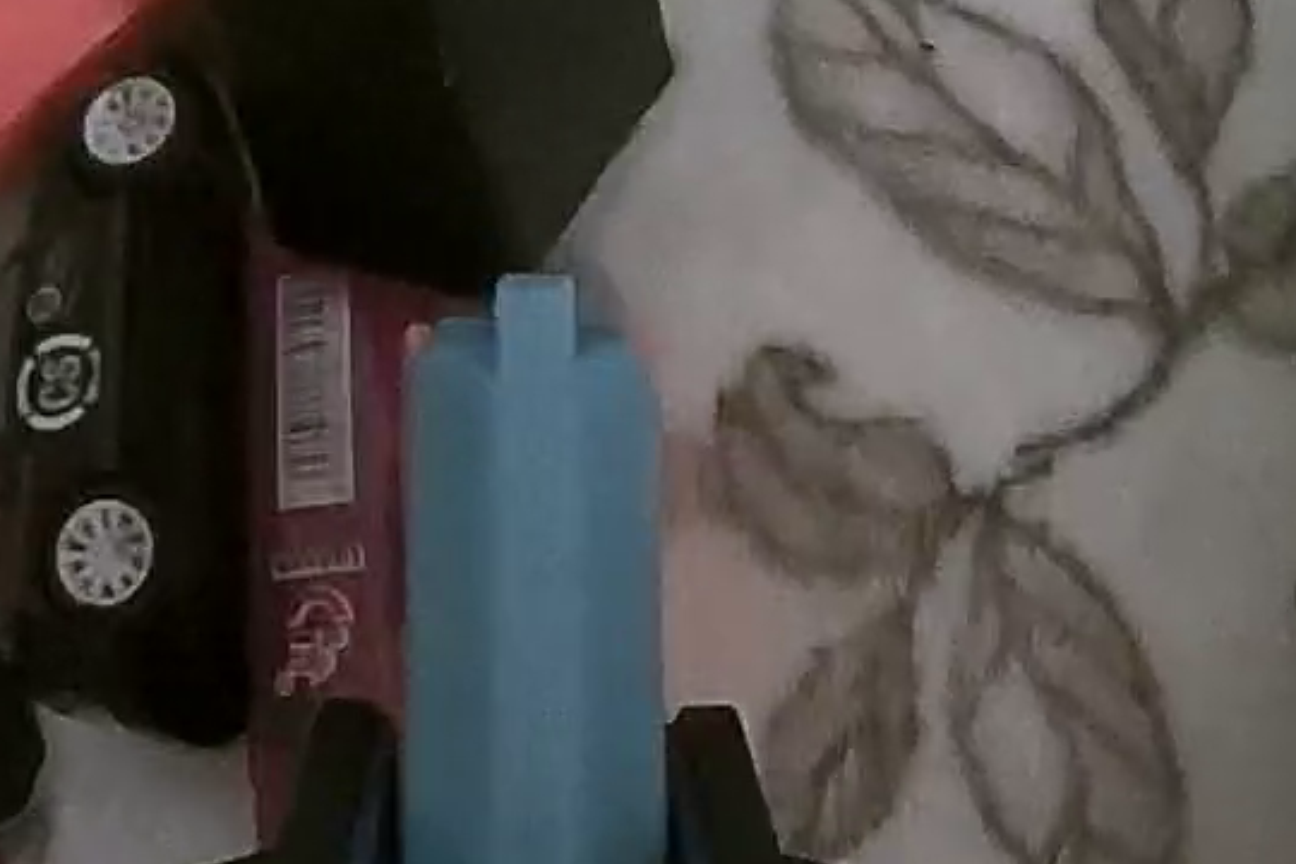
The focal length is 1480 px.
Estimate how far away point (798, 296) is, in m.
0.145
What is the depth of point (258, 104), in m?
0.142
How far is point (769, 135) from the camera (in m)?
0.152
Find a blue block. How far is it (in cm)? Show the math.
Pixel: (526, 658)
Endpoints: (404, 720), (668, 716)
Size in the image = √((668 - 404)² + (720 - 716)²) = 264 px
Actual size ≈ 2.0 cm
Depth = focal length · actual size / size in the image = 1480 · 2.0 / 264 = 11.2 cm
